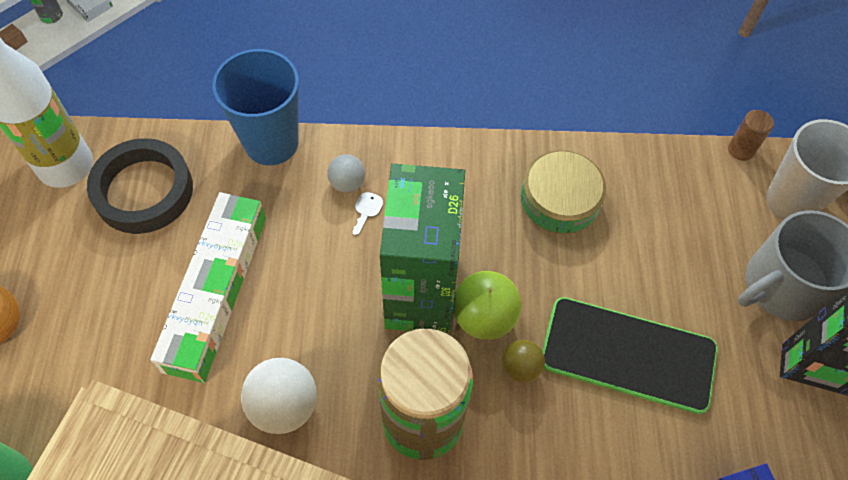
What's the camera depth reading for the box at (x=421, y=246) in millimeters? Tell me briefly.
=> About 649 mm.
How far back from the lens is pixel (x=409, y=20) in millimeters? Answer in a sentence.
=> I'd estimate 1897 mm.
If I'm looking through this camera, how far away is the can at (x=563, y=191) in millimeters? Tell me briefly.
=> Depth: 824 mm.
